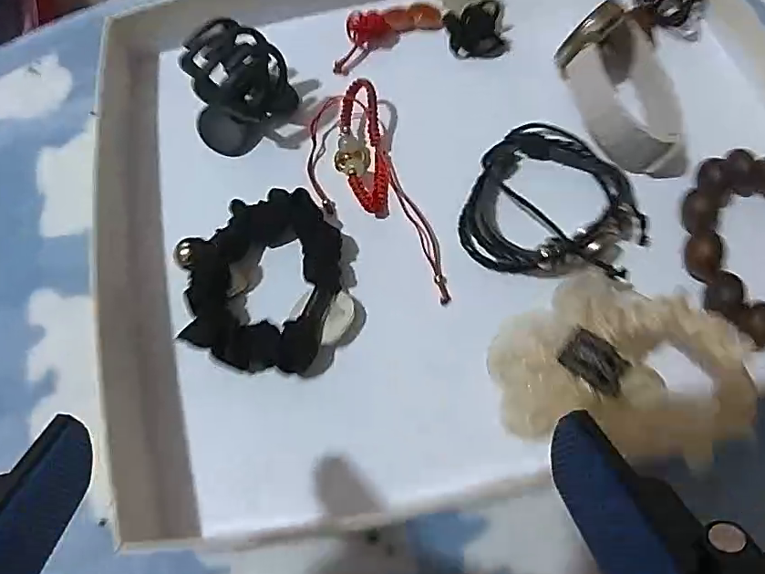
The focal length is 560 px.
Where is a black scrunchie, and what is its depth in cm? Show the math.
Pixel: (280, 218)
Edges: (251, 371), (277, 189)
Apparent span = √((277 - 251)² + (371 - 189)²) = 184 px
Real span ≈ 7.0 cm
Distance = focal length · real span / apparent span = 560 · 7.0 / 184 = 21.3 cm
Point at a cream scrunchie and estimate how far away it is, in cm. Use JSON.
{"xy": [649, 423], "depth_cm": 14.3}
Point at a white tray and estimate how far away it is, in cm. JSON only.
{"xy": [219, 456], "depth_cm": 19.4}
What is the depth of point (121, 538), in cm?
15.2
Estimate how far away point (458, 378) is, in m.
0.20
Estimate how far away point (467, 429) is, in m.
0.19
